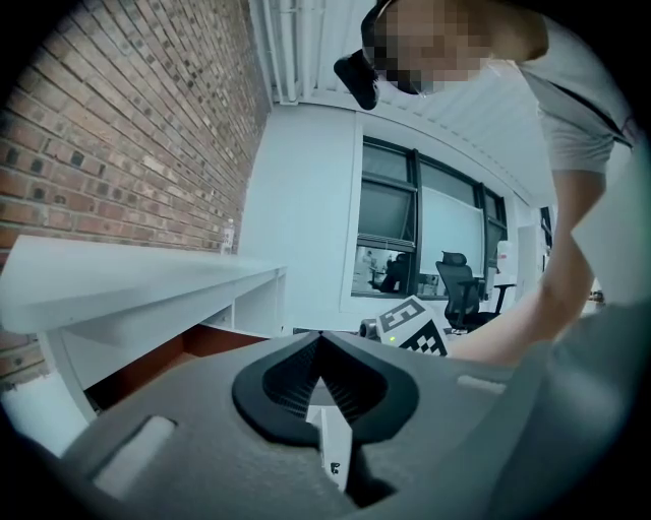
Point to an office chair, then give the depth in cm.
(463, 295), 119.1 centimeters

